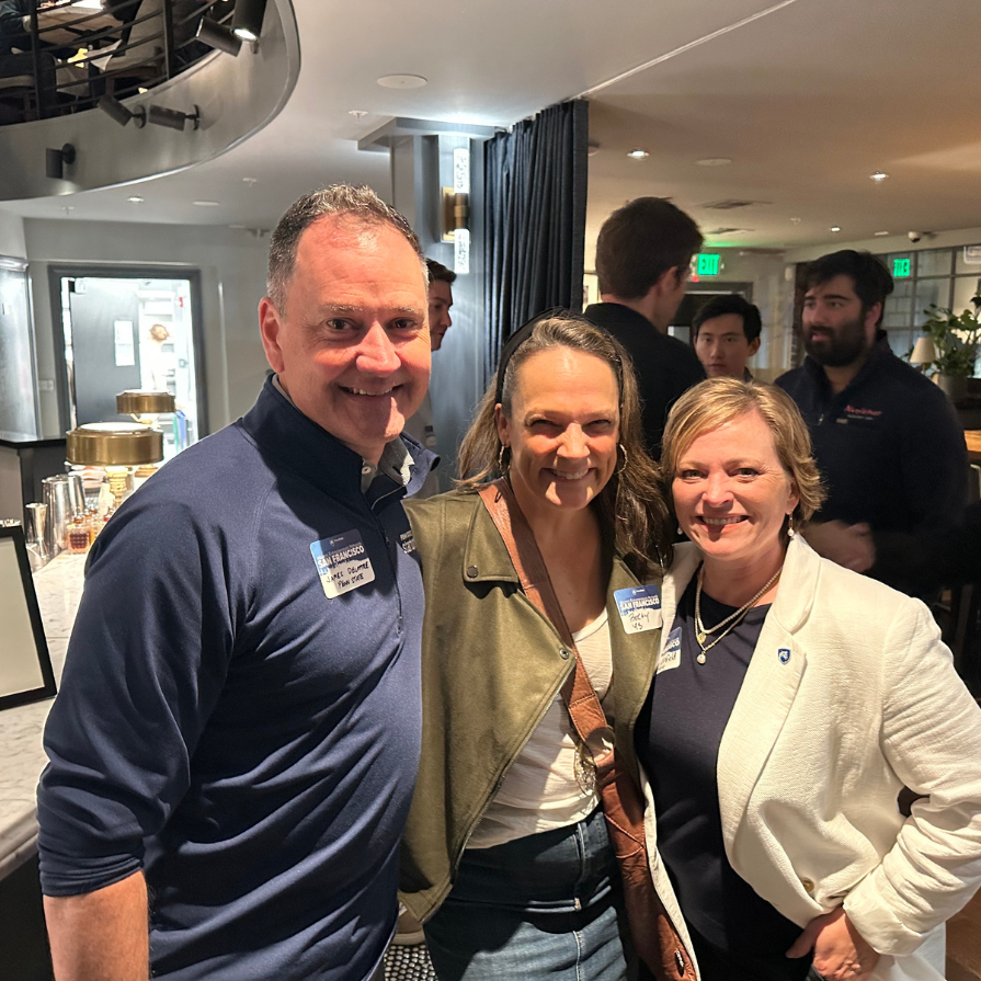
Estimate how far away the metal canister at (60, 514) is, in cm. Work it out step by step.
Edge pixels: (56, 475), (63, 550)
True span ≈ 24.2 cm
Span in pixels = sqrt((63 - 56)^2 + (550 - 475)^2) = 75 px
Focal length ≈ 830 px
Depth = focal length * true span / span in pixels = 830 * 24.2 / 75 = 267.8 cm
